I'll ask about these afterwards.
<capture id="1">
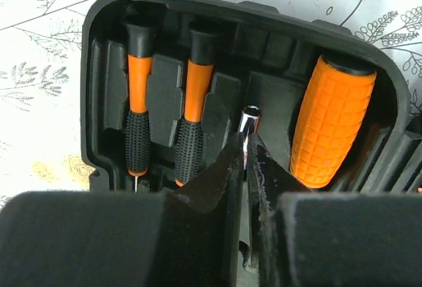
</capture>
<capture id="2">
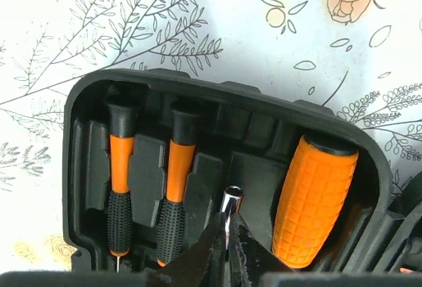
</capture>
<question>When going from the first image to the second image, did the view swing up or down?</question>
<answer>Up.</answer>
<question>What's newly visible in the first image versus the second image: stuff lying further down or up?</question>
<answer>Down.</answer>
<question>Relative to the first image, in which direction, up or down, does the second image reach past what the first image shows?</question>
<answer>Up.</answer>
